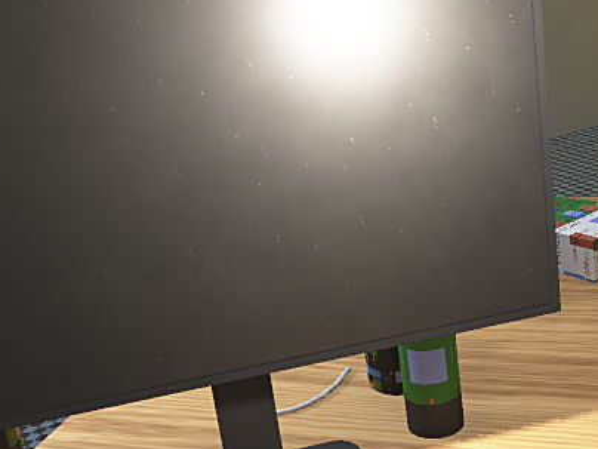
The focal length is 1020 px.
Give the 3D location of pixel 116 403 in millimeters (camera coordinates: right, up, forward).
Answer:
(-163, -160, 915)

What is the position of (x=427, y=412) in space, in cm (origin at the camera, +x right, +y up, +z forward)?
(13.2, -19.3, 105.0)

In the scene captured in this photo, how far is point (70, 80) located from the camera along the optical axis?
32.49 inches

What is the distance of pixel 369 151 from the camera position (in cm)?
88.8

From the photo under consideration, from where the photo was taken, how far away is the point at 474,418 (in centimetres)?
108.6

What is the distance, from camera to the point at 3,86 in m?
0.817

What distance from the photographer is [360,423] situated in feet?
3.644

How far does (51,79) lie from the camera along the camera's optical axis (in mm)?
822

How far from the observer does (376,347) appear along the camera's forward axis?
94.5 cm

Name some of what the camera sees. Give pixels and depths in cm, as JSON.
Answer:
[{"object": "monitor", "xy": [185, 183], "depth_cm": 86.7}]

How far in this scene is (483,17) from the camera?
87.1cm
